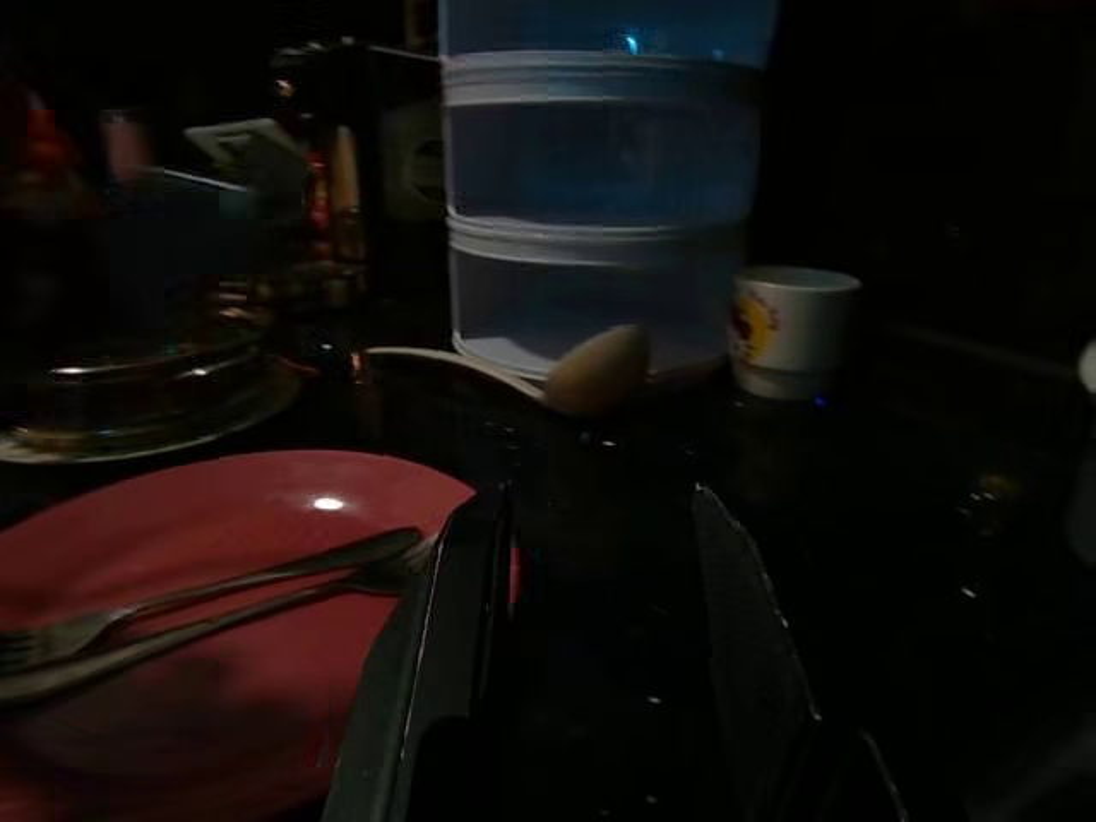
Tell me the width of the mug at (788, 327) in the real world. -> Best guess: 77 millimeters.
What's the range from the camera to the mug at (788, 327)? -> Maybe 474 millimeters.
What's the spatial distance between the plate at (225, 601) and the fork at (59, 639)? -> My estimate is 55 millimeters.
